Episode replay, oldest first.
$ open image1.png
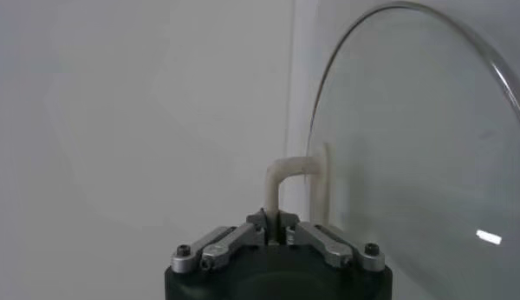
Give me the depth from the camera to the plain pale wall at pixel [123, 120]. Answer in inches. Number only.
17.9
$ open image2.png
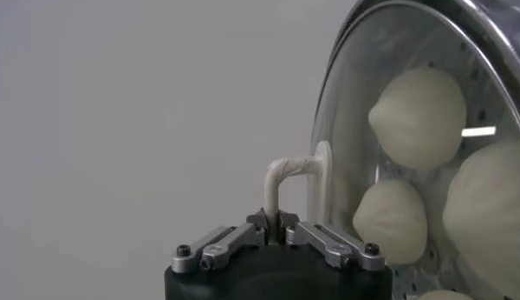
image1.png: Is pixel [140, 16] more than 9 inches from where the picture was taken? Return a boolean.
true
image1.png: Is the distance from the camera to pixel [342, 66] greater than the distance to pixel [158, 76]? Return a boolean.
false
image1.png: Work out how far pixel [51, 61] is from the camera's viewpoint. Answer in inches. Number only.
16.9
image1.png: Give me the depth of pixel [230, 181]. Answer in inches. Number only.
19.5
